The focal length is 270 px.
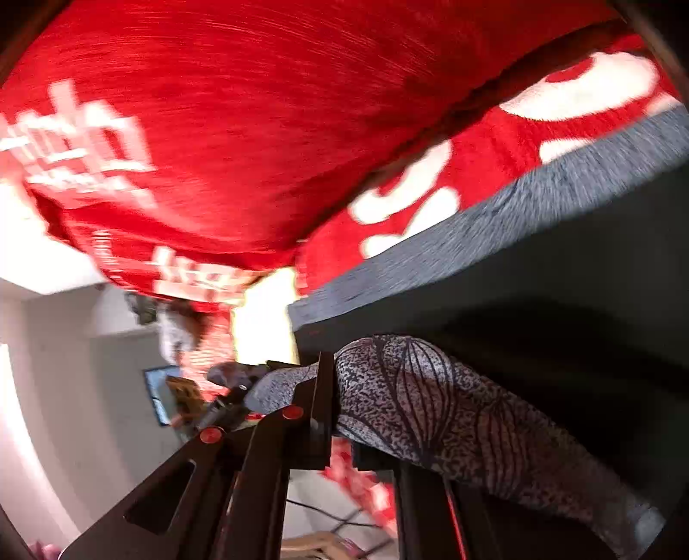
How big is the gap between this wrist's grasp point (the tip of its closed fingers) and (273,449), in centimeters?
7.0

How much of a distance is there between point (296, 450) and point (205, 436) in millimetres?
28

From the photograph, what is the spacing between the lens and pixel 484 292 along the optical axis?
0.466 ft

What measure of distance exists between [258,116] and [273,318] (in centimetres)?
47.1

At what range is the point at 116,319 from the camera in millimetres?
2167

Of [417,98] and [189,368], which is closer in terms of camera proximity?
[417,98]

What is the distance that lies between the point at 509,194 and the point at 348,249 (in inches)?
7.43

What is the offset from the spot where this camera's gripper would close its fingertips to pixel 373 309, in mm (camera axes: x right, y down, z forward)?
(28, -22, 107)

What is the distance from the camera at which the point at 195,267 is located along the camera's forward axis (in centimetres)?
52.7

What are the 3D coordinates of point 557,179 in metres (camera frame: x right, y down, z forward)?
(0.108, -0.057, 0.091)

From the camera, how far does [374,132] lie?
15.2cm

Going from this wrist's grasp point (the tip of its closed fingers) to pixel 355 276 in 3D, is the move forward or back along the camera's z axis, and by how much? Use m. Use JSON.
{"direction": "forward", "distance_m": 0.131}

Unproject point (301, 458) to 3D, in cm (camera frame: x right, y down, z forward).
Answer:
(-1.1, 4.8, 6.7)

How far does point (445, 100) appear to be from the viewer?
4.79 inches

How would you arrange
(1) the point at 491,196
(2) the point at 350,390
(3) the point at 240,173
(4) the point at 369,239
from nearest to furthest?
(2) the point at 350,390 < (1) the point at 491,196 < (3) the point at 240,173 < (4) the point at 369,239

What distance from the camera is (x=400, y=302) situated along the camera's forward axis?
0.206m

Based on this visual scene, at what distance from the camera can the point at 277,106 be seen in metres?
0.123

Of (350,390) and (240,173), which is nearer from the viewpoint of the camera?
(350,390)

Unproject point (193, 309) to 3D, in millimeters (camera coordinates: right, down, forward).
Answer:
(-571, 64, 924)

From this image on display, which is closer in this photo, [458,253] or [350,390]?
[350,390]

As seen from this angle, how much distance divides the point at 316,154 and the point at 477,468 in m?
0.193

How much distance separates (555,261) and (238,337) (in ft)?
2.937

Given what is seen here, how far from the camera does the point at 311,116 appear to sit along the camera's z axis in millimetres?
133

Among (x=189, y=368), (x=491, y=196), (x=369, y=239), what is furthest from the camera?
(x=189, y=368)

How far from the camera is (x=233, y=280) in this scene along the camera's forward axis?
1.962 feet

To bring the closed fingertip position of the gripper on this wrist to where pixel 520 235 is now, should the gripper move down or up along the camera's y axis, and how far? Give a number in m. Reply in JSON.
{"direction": "up", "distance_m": 0.067}

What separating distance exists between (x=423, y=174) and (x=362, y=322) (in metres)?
0.143
